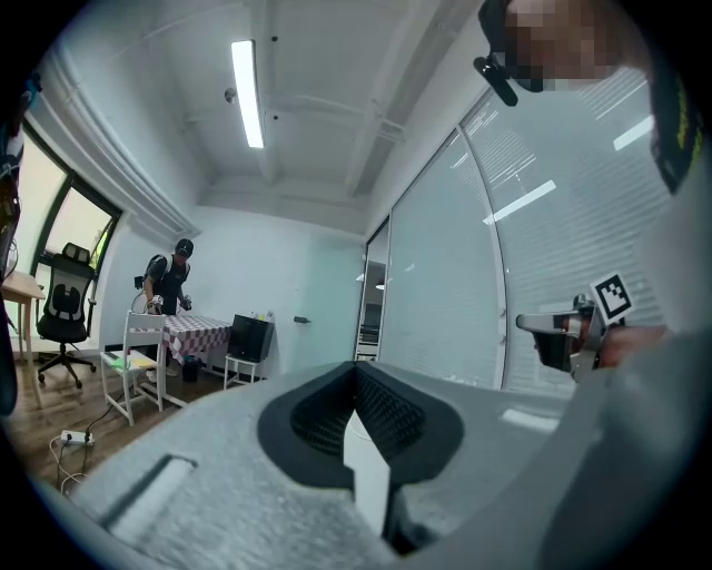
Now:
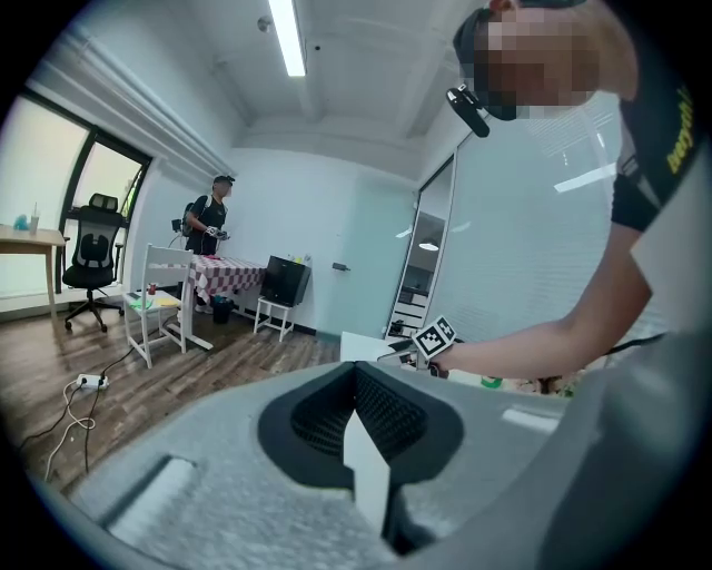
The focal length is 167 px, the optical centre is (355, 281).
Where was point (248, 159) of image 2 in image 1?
[211, 218]
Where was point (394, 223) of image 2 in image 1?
[346, 274]
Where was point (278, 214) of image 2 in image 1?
[240, 272]
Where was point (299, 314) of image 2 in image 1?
[266, 368]
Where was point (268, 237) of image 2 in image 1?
[230, 293]
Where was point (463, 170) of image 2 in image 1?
[395, 230]
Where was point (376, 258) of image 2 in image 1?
[333, 308]
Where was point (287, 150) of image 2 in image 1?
[247, 211]
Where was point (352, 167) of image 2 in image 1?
[306, 227]
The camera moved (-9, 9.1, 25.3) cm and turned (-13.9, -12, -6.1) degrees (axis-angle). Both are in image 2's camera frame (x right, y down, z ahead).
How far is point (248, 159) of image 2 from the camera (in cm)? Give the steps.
Same point in image 1: (211, 218)
Lens distortion: too large to triangulate
Depth by eye ≈ 203.6 cm
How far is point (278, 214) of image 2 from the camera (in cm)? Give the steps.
Same point in image 1: (240, 272)
Lens distortion: too large to triangulate
Depth by eye ≈ 210.0 cm
